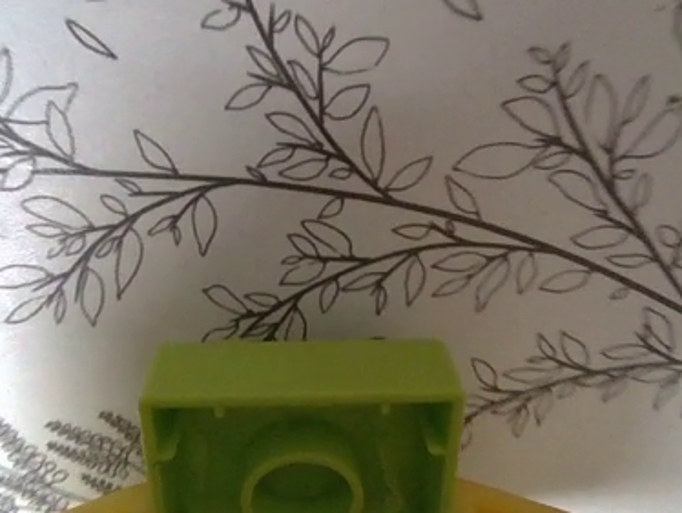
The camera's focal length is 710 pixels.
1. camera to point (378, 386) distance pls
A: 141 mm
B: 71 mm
B
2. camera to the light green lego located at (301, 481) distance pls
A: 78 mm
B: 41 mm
A
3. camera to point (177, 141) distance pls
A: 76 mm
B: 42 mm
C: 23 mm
A
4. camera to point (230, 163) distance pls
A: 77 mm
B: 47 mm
A
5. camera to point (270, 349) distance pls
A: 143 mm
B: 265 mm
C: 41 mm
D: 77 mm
D
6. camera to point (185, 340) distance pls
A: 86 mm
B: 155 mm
A
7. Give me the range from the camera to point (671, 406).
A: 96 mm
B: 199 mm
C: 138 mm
A
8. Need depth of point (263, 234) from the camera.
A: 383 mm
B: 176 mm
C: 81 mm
C
